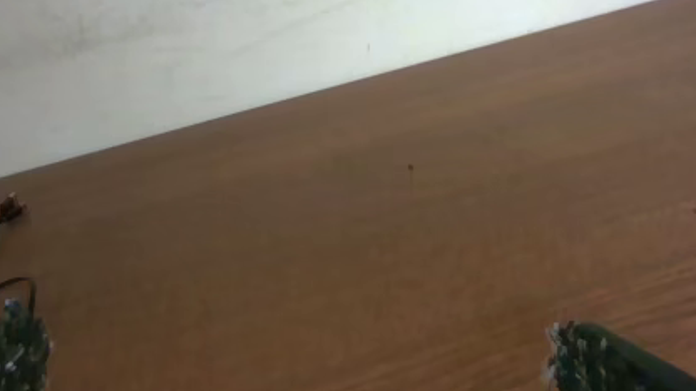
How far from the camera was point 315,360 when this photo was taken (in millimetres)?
309

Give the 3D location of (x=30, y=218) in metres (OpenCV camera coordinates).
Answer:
(-0.305, 0.022, 0.504)

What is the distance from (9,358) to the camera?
83 mm

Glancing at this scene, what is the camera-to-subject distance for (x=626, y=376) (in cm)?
8.7

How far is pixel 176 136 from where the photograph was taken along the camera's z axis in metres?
0.595

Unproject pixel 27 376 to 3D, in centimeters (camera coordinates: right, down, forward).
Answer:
(-5.3, 3.0, 8.9)

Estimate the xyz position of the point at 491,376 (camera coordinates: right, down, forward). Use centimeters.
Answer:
(7.1, 9.0, 28.2)

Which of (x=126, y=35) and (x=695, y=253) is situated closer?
(x=695, y=253)

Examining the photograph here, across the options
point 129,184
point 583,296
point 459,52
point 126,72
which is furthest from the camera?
point 459,52

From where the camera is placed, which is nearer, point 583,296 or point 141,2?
point 583,296

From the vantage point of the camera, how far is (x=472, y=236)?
1.214ft

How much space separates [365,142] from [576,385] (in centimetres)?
40.9

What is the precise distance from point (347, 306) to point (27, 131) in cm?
45.4

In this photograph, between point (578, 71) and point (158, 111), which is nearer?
point (578, 71)

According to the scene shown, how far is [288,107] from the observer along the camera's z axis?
60.3 centimetres

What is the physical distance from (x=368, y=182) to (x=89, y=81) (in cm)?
34.1

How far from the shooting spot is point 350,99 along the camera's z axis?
1.928ft

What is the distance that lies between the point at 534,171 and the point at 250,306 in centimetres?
23.2

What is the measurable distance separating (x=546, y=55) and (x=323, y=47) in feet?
0.789

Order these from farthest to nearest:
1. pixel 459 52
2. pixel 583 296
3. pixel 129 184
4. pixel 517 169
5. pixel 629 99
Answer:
pixel 459 52, pixel 129 184, pixel 629 99, pixel 517 169, pixel 583 296

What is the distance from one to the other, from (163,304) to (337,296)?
4.79 inches

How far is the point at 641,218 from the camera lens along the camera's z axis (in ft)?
1.168

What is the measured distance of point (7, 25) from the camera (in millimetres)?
518
